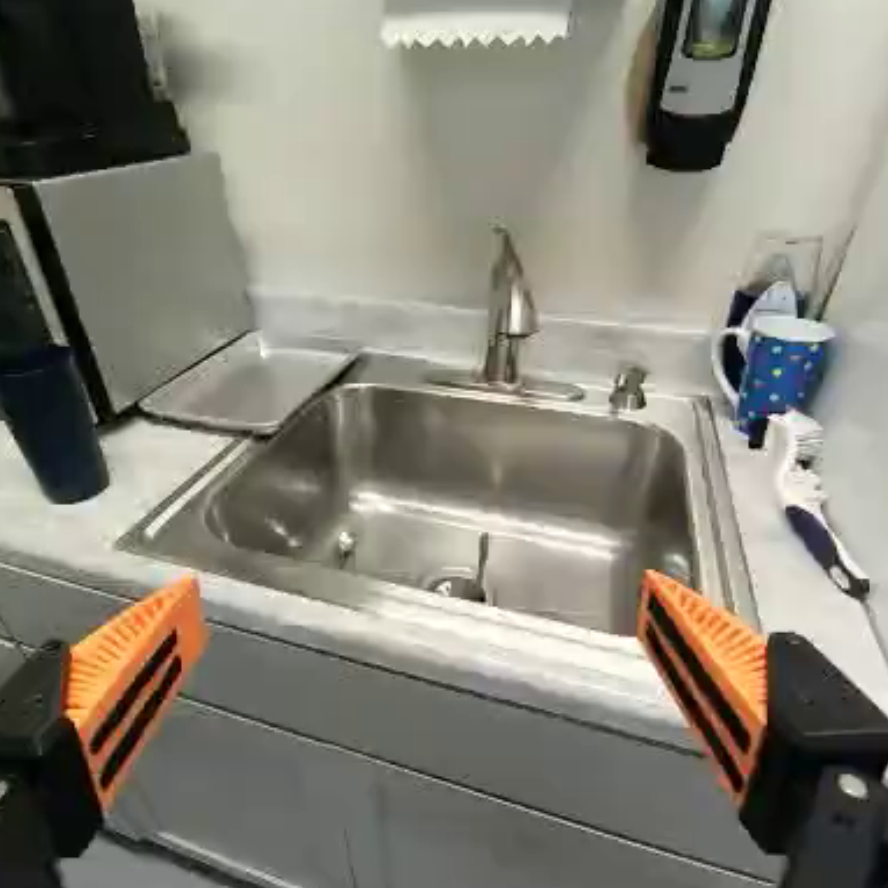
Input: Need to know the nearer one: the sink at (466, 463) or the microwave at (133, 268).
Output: the microwave
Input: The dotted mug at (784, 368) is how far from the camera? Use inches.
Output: 26.4in
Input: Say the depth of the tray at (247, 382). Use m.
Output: 0.908m
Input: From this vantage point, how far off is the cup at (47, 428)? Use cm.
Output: 58.0cm
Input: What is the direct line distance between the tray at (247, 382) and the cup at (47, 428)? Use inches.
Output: 14.2in
